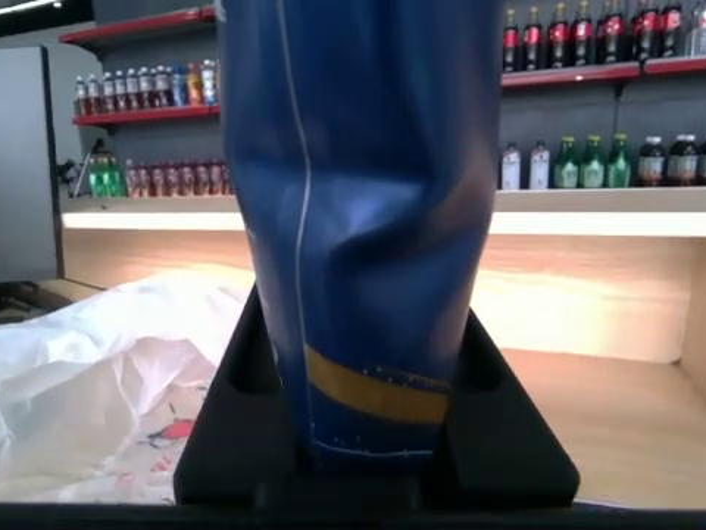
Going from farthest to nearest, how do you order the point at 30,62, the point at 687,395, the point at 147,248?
the point at 147,248
the point at 30,62
the point at 687,395

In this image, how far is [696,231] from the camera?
1.327 feet

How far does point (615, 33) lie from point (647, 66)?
0.15 m

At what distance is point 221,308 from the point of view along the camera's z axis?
15.99 inches

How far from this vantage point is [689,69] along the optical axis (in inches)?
64.61

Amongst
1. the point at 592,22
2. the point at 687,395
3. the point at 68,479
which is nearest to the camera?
the point at 68,479

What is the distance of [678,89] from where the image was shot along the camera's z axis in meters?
1.69

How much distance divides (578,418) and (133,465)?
386mm

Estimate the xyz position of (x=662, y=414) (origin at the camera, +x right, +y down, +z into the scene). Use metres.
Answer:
(0.269, 0.131, 0.446)

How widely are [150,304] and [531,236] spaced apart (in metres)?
0.39

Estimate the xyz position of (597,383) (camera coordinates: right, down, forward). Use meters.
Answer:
(0.240, 0.117, 0.499)

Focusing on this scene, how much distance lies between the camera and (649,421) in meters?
0.44

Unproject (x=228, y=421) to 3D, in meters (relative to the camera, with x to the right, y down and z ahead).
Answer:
(-0.019, 0.024, 0.072)

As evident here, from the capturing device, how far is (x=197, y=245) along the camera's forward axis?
25.38 inches

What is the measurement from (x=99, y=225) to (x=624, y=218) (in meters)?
0.55

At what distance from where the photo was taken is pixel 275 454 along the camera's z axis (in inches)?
2.69

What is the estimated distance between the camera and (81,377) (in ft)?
1.32

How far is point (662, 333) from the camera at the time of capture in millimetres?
525

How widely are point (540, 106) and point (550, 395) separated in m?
1.56

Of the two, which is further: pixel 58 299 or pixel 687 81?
pixel 687 81

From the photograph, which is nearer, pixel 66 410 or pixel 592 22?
pixel 66 410

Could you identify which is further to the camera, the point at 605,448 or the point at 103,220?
the point at 103,220

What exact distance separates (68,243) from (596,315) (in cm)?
71.8
